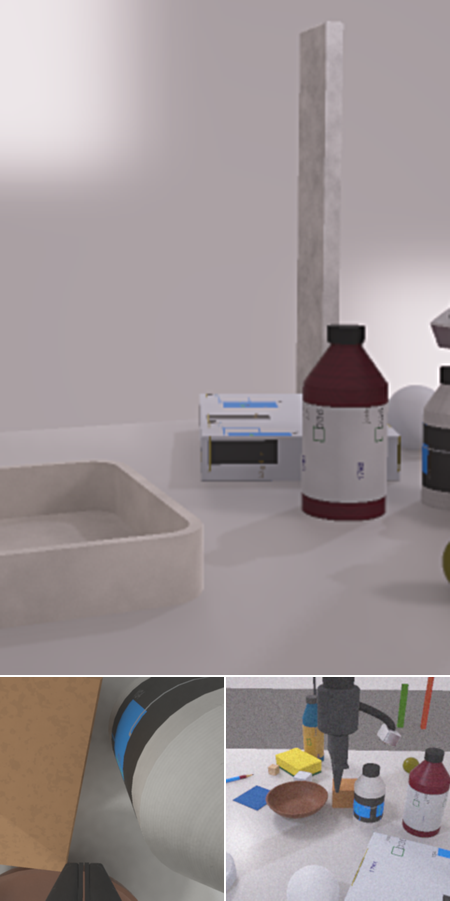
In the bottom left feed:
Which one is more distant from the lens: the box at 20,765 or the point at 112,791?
The point at 112,791 is the more distant one.

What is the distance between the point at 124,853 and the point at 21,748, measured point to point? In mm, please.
Roughly 108 mm in a straight line.

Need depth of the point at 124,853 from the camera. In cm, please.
The point at 124,853 sits about 17.8 cm away.

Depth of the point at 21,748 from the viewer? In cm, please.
Somewhere near 9.6 cm.

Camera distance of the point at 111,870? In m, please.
The depth is 0.184 m.

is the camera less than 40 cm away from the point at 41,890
yes

